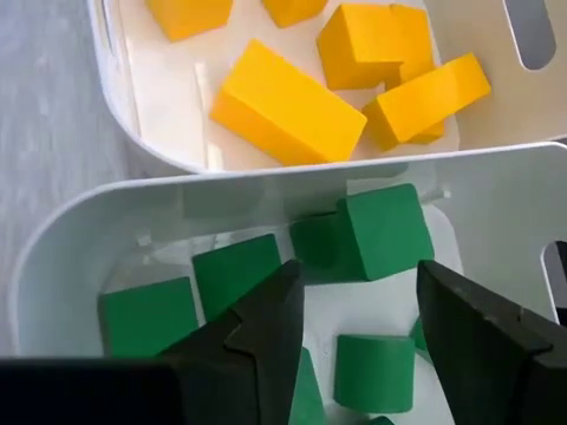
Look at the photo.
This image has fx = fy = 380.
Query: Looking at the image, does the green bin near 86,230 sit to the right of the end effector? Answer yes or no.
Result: no
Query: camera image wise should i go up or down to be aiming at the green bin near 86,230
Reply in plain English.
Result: Nudge it up.
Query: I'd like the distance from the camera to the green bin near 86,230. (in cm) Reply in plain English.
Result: That's 10.0 cm.
